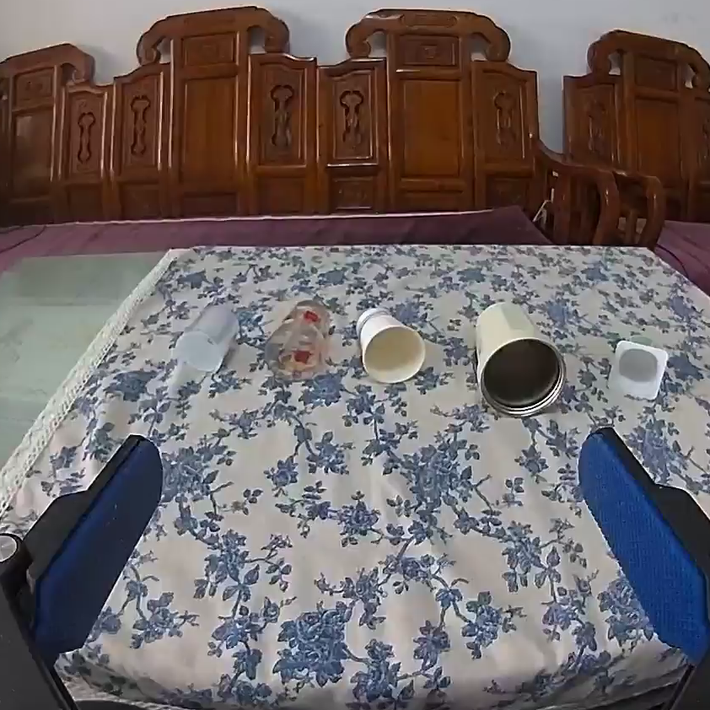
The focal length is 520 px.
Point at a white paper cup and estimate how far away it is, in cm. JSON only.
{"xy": [394, 351], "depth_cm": 57.7}
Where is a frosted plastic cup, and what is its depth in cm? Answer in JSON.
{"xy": [206, 340], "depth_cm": 58.7}
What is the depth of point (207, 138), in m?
1.564
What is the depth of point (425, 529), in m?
0.386
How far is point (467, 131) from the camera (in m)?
1.565
